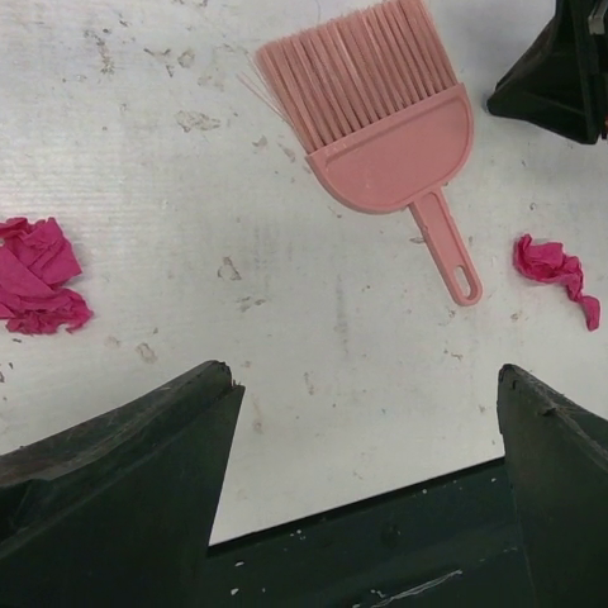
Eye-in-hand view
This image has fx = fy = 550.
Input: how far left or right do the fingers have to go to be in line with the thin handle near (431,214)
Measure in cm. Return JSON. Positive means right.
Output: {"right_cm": 3.5}
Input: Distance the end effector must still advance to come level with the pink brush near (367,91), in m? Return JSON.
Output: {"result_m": 0.233}
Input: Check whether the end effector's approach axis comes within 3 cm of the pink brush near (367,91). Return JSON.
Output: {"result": false}
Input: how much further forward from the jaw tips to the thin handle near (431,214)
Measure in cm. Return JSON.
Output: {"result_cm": 19.3}
